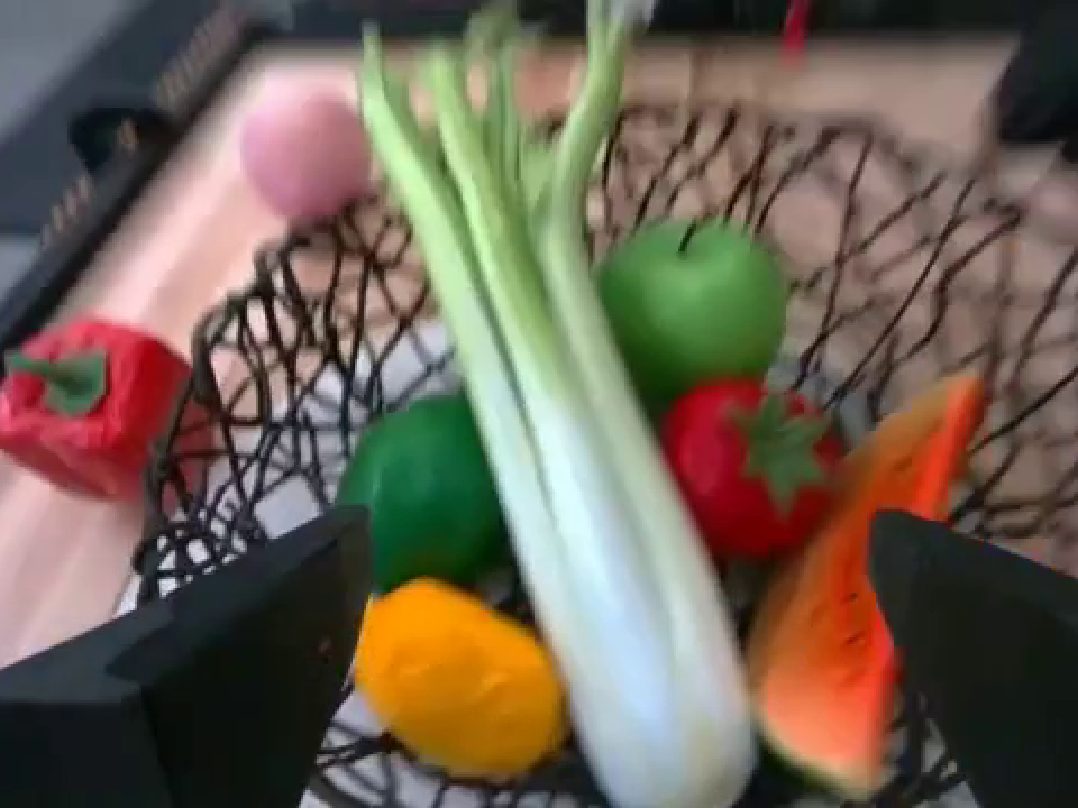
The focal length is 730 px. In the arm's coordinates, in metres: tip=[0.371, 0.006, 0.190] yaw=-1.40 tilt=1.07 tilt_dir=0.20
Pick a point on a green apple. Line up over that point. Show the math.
Green apple: at (690, 279)
Going straight down, the gripper lands at: (626, 753)
Error right in the picture ≈ 0.034 m
Error up in the picture ≈ 0.156 m
Picture right, in the arm's axes = (cos(yaw), sin(yaw)) = (cos(-1.40), sin(-1.40)) = (0.170, -0.985)
Picture up, in the arm's axes = (-sin(yaw), cos(yaw)) = (0.985, 0.170)
Move = error right * picture right + error up * picture up = 0.034 * (0.170, -0.985) + 0.156 * (0.985, 0.170) = (0.159, -0.007) m
New position = tip + move = (0.371, 0.006) + (0.159, -0.007) = (0.530, -0.001) m
Distance to move = sqrt(0.159^2 + (-0.007)^2) = 0.159 m
Lined up before moving (within 0.02 m)? 0.159 >= 0.02, so no
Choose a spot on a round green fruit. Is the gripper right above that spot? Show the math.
Round green fruit: at (421, 474)
Going straight down, the gripper lands at: (626, 753)
Error right in the picture ≈ -0.062 m
Error up in the picture ≈ 0.087 m
Picture right, in the arm's axes = (cos(yaw), sin(yaw)) = (cos(-1.40), sin(-1.40)) = (0.170, -0.985)
Picture up, in the arm's axes = (-sin(yaw), cos(yaw)) = (0.985, 0.170)
Move = error right * picture right + error up * picture up = -0.062 * (0.170, -0.985) + 0.087 * (0.985, 0.170) = (0.075, 0.076) m
New position = tip + move = (0.371, 0.006) + (0.075, 0.076) = (0.446, 0.082) m
Distance to move = sqrt(0.075^2 + 0.076^2) = 0.107 m
Lined up (within 0.02 m)? 0.107 >= 0.02, so no
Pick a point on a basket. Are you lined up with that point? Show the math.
Basket: at (944, 283)
Going straight down, the gripper lands at: (626, 753)
Error right in the picture ≈ 0.175 m
Error up in the picture ≈ 0.230 m
Picture right, in the arm's axes = (cos(yaw), sin(yaw)) = (cos(-1.40), sin(-1.40)) = (0.170, -0.985)
Picture up, in the arm's axes = (-sin(yaw), cos(yaw)) = (0.985, 0.170)
Move = error right * picture right + error up * picture up = 0.175 * (0.170, -0.985) + 0.230 * (0.985, 0.170) = (0.256, -0.133) m
New position = tip + move = (0.371, 0.006) + (0.256, -0.133) = (0.627, -0.127) m
Distance to move = sqrt(0.256^2 + (-0.133)^2) = 0.288 m
Lined up (within 0.02 m)? 0.288 >= 0.02, so no
